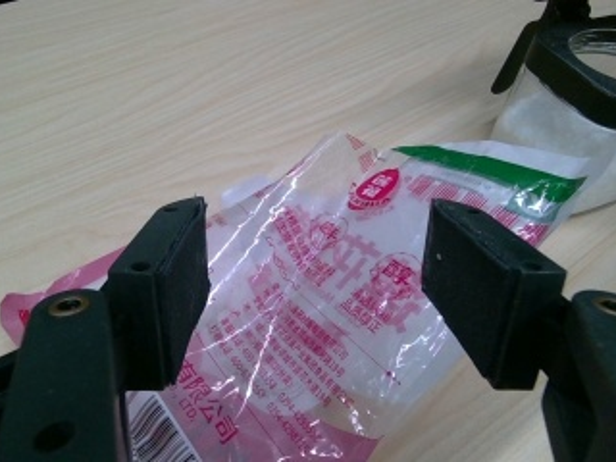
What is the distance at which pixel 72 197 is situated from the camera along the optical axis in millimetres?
250

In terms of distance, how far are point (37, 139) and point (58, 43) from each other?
138 mm

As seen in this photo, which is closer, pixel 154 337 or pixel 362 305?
pixel 154 337

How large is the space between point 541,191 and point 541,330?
3.85 inches

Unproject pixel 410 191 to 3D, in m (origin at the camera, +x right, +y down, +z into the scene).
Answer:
(0.045, -0.017, 0.186)

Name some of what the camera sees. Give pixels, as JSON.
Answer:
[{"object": "crumpled clear plastic bag", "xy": [335, 289]}]

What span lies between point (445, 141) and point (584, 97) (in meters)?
0.101

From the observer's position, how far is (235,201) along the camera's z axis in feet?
0.830

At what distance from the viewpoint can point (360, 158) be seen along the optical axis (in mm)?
208

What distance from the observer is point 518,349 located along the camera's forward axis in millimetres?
79

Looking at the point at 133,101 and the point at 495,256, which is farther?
the point at 133,101

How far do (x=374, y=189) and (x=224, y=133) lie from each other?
5.50 inches

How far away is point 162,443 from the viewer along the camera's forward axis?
13.9 centimetres

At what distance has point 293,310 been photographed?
0.170m

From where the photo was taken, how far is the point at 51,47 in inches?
14.13

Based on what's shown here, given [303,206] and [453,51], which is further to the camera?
[453,51]

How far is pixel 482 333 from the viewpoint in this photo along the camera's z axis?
0.275ft

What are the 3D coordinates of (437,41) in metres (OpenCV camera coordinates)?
(0.117, -0.172, 0.382)
